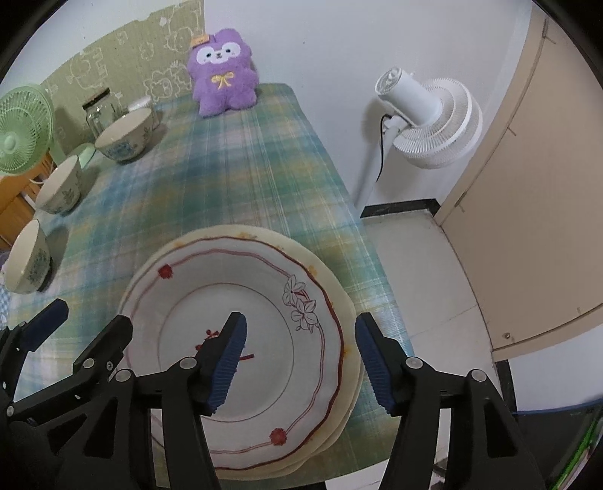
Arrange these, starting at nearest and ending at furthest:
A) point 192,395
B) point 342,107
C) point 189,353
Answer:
point 192,395, point 189,353, point 342,107

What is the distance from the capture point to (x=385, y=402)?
0.068 meters

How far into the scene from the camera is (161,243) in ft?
0.781

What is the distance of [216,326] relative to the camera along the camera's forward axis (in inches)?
6.90

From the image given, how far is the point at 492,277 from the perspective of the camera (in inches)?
32.83

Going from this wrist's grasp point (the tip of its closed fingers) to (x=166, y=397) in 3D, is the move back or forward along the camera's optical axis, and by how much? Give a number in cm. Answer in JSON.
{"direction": "back", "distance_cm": 7.2}

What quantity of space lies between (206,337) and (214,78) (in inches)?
17.41

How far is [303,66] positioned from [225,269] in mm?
563

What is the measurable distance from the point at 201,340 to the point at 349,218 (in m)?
0.198

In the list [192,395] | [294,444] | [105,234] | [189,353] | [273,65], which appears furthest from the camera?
[273,65]

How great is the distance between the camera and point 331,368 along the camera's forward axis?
142 mm

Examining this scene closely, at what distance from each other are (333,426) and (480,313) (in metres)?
1.238

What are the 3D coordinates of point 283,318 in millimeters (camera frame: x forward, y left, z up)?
(175, 13, -47)

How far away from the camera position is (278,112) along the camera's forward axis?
0.375 meters

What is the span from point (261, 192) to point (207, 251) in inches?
4.89

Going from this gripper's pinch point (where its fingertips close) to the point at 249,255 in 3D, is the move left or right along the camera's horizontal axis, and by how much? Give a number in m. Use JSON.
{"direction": "left", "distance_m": 0.040}

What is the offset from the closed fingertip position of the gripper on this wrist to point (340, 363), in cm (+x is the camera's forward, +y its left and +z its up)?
(1.1, -2.6, -3.3)

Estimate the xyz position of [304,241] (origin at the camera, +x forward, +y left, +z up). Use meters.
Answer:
(0.242, -0.004, 0.018)

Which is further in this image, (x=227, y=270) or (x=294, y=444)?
(x=227, y=270)

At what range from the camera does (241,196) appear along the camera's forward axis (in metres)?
0.271

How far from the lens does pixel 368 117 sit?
62.3 centimetres

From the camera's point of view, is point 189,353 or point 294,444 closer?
point 294,444

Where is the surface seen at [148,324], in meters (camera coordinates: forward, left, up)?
(0.159, 0.126, -0.056)

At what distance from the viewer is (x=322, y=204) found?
26.6 cm

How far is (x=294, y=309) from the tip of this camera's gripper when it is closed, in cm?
4.0

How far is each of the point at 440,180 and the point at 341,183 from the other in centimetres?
101.1

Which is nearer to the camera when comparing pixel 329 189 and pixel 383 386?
pixel 383 386
